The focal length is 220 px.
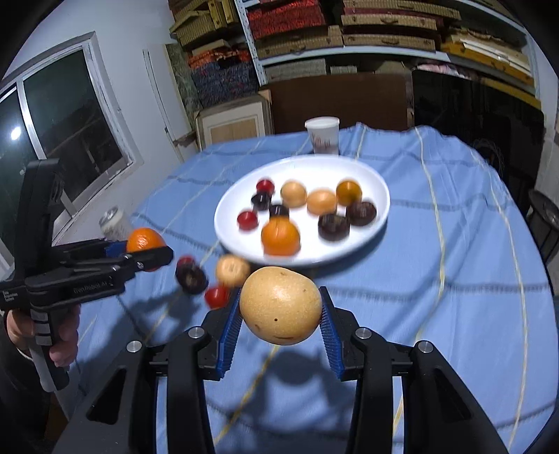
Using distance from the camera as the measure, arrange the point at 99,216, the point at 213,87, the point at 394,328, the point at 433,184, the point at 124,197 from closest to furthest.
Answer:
the point at 394,328
the point at 433,184
the point at 99,216
the point at 124,197
the point at 213,87

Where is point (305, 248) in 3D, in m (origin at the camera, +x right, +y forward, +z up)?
(0.031, 0.269, -0.013)

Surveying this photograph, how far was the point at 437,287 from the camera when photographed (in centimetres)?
16.6

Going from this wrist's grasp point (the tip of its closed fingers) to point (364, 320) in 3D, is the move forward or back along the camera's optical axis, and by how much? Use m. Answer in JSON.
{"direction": "forward", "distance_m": 0.061}

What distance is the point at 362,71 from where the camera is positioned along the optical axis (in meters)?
0.919

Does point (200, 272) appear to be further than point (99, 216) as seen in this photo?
No

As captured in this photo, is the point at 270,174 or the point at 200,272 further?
the point at 270,174

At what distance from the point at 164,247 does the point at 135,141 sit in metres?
1.426

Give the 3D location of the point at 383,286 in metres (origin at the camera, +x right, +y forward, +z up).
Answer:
(0.112, 0.211, -0.053)

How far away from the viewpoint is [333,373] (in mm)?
162

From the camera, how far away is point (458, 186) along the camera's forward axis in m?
0.282

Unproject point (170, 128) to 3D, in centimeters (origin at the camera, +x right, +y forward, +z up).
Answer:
(-82.1, 130.0, 81.4)

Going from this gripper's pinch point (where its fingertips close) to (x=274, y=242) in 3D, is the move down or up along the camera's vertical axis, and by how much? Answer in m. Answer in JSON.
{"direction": "up", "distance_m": 0.031}

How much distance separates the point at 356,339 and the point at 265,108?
140.9 centimetres

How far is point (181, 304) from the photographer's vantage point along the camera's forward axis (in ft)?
0.831

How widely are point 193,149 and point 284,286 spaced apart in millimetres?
1763

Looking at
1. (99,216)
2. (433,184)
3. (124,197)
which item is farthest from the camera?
(124,197)

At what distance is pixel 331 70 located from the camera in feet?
3.188

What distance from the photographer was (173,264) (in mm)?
312

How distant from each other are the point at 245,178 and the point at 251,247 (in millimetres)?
157

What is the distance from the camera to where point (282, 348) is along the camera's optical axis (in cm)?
19.0

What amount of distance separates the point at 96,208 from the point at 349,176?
55.92 inches

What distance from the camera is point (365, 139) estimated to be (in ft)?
1.540

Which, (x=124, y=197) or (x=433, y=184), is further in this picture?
(x=124, y=197)

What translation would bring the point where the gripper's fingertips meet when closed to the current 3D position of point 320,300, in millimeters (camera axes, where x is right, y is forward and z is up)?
(18, -30, 6)

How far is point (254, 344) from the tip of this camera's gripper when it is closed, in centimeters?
10.5

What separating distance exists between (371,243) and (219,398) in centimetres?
24.9
